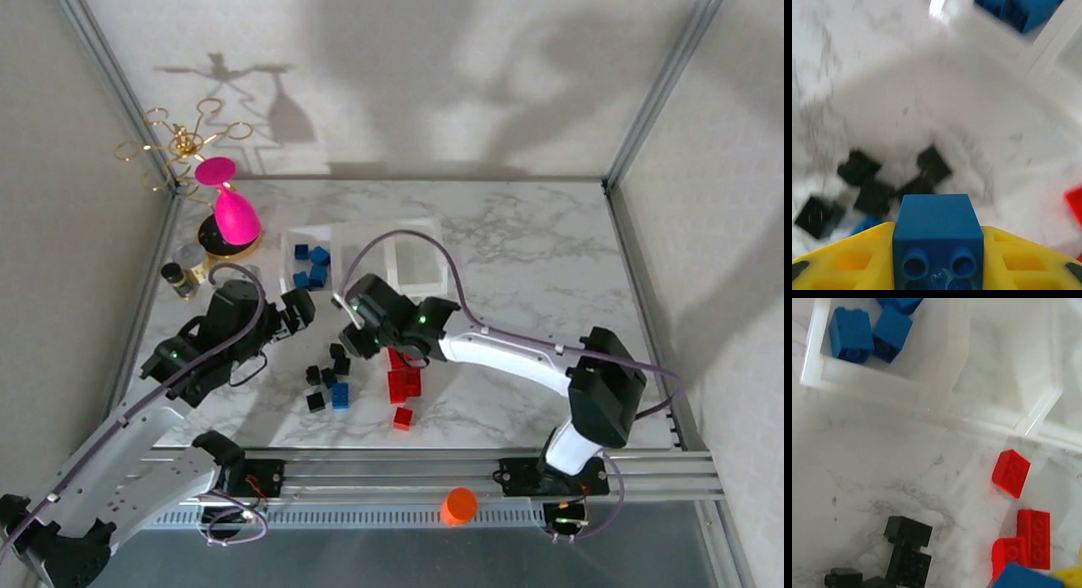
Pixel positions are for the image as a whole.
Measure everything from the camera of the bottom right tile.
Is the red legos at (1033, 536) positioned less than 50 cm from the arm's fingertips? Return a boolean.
True
